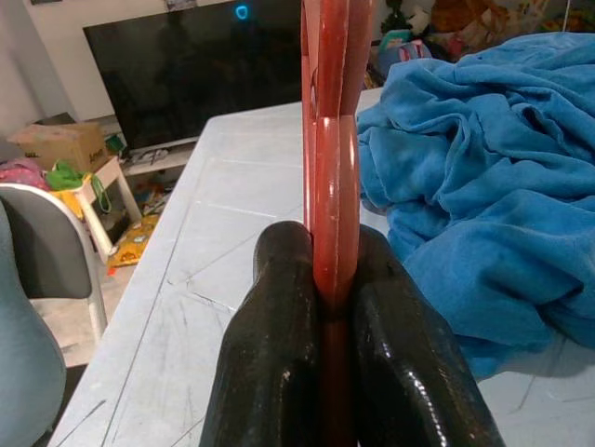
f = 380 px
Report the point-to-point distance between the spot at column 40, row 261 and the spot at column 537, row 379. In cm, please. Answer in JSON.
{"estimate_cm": 64.8}
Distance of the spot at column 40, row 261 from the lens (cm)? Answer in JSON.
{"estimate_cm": 57.2}
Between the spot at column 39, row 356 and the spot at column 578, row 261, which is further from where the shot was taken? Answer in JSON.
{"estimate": "spot at column 39, row 356"}
